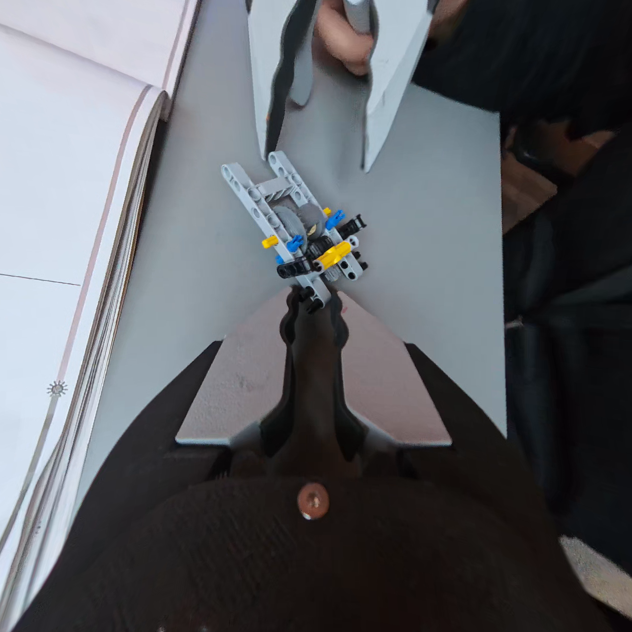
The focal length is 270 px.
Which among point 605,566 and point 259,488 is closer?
point 259,488

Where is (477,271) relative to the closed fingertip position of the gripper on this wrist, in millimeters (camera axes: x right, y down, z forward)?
(132, -21, 65)

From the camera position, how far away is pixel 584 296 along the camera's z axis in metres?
0.215

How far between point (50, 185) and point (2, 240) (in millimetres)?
29

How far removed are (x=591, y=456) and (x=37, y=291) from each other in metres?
0.358

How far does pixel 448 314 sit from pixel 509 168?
1.908 m

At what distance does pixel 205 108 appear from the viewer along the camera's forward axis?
0.535 feet

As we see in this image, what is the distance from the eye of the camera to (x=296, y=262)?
130 mm

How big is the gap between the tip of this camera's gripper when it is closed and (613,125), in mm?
388

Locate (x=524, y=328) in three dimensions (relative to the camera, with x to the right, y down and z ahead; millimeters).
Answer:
(196, 12, 250)

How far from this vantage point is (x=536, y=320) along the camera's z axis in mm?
244

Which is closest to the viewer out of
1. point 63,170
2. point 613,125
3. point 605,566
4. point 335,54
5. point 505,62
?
point 63,170

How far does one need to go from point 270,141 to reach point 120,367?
0.456 ft

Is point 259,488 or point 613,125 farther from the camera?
point 613,125

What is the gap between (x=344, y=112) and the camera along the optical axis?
0.206 m

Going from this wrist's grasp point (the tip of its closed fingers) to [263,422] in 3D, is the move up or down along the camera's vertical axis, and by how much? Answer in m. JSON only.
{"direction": "down", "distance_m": 0.042}

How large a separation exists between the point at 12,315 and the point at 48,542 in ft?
0.279

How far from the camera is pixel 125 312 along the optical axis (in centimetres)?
12.3

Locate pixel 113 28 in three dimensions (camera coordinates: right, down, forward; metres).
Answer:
(-0.115, -0.163, 0.150)

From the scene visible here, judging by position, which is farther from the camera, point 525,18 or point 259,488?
point 525,18

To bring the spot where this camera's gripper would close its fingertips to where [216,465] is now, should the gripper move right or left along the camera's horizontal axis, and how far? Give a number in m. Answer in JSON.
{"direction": "left", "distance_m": 0.022}

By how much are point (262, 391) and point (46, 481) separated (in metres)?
0.093

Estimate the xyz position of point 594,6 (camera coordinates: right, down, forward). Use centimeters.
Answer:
(23.7, -26.3, 22.6)

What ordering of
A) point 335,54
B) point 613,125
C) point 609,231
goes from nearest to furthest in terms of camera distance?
point 335,54 → point 609,231 → point 613,125

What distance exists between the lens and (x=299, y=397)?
141 millimetres

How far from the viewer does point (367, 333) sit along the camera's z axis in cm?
9.9

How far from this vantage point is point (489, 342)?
20.2cm
